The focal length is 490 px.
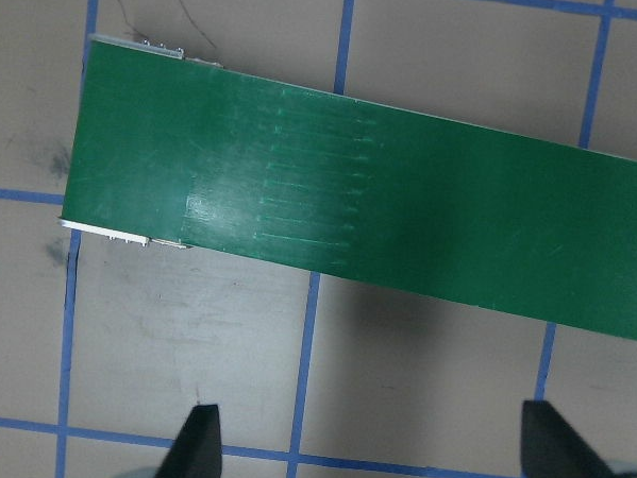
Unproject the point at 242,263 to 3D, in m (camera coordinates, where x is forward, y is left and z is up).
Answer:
(0.494, 0.075, -0.025)

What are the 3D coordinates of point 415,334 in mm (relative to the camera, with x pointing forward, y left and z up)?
(497, -98, -96)

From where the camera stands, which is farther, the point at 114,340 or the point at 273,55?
the point at 114,340

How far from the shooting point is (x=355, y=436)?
0.509m

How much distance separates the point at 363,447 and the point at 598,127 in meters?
0.398

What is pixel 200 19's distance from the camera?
1.545 feet

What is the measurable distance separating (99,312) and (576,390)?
49.3 cm

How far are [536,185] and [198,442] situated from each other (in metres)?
0.374

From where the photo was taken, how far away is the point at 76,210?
1.377 ft

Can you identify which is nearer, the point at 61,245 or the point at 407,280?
the point at 407,280

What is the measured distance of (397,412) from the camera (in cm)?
50.5

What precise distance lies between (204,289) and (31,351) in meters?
0.190

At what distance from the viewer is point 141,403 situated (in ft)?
1.677

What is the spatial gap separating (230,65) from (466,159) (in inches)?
9.48

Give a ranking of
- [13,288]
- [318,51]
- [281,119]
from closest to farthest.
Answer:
[281,119], [318,51], [13,288]

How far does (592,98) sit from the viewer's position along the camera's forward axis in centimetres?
47.0

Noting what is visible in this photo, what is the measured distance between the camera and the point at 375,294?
0.494m

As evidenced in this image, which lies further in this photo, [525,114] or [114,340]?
[114,340]

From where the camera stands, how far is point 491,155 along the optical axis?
0.412 m

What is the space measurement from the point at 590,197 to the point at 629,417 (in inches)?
9.94

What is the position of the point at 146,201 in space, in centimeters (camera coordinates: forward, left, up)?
(41.8, 14.5, 3.2)

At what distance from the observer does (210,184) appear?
417 mm

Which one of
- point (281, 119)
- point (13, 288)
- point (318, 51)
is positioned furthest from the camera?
point (13, 288)
